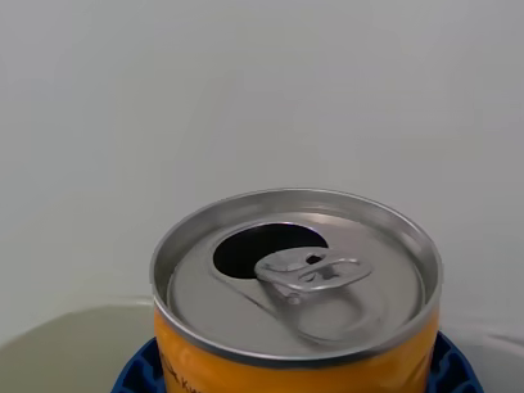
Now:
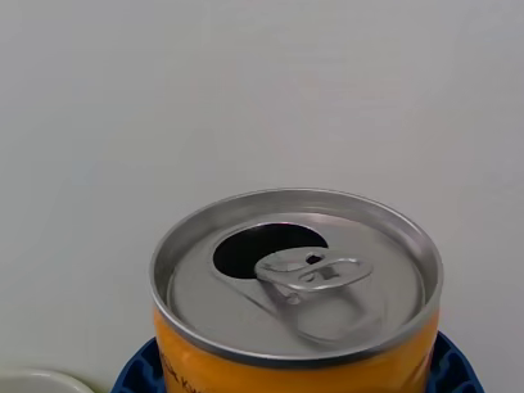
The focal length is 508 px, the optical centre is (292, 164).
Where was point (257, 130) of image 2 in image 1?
[339, 47]
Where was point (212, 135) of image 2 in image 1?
[293, 57]
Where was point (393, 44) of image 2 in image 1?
out of view
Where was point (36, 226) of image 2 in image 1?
[118, 166]
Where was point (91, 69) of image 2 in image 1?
[168, 3]
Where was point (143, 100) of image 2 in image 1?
[222, 29]
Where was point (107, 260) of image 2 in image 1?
[189, 192]
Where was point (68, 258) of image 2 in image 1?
[151, 195]
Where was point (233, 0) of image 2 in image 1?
out of view
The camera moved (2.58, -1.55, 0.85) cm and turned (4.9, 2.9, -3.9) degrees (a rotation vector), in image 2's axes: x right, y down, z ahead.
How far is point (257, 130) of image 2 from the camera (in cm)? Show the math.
Same point in image 1: (339, 47)
Lens distortion: small
Without the rotation = (339, 47) rotated by (-4.9, -2.9, 3.9) degrees = (319, 95)
Disparity in x = 319 - 257 = 62 px
Pixels from centre = 319 - 292 = 27 px
Depth = (focal length · move right - pixels from centre · move ahead) / disparity = (508 · 2.58 - 27 · 0.85) / 62 = (1310.64 - 22.95) / 62 = 1287.69 / 62 = 20.8 cm
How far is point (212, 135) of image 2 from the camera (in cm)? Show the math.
Same point in image 1: (293, 57)
Lens distortion: small
Without the rotation = (293, 57) rotated by (-4.9, -2.9, 3.9) degrees = (273, 101)
Disparity in x = 273 - 212 = 61 px
Pixels from centre = 273 - 292 = -19 px
Depth = (focal length · move right - pixels from centre · move ahead) / disparity = (508 · 2.58 - (-19) · 0.85) / 61 = (1310.64 - (-16.15)) / 61 = 1326.79 / 61 = 21.8 cm
